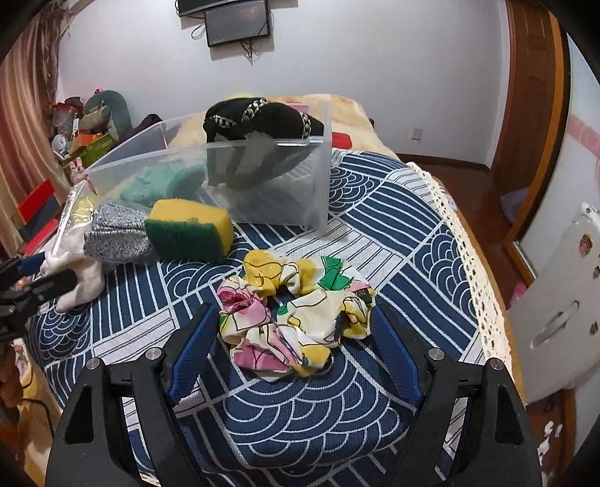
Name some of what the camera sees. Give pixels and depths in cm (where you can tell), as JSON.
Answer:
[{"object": "clear plastic bin", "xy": [285, 184]}, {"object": "yellow-green sponge", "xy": [191, 229], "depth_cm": 14.5}, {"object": "floral scrunchie", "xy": [293, 315], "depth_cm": 10.9}, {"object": "black hat", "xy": [263, 116], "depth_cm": 12.3}]

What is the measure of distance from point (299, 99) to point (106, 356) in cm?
86.5

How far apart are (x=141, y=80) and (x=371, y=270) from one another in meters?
1.90

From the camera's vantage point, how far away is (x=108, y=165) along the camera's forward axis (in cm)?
15.4

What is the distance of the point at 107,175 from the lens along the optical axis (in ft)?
0.53

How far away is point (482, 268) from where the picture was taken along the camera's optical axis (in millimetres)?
143

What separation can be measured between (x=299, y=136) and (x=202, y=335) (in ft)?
0.42

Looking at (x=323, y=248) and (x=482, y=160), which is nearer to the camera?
(x=323, y=248)

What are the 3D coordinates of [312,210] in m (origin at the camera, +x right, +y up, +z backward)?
(0.014, 0.028, -0.168)

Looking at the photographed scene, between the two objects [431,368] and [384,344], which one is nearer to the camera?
[431,368]

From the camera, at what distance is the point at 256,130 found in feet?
0.42

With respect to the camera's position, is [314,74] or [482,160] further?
[482,160]

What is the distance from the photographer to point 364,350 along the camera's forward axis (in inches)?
4.34

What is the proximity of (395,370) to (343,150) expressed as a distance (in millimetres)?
277

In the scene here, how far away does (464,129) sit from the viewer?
52.01 inches

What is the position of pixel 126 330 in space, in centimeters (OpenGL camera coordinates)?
(-11.3, -5.6, -12.1)

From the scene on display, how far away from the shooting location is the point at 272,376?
0.326ft

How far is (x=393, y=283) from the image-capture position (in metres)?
0.14
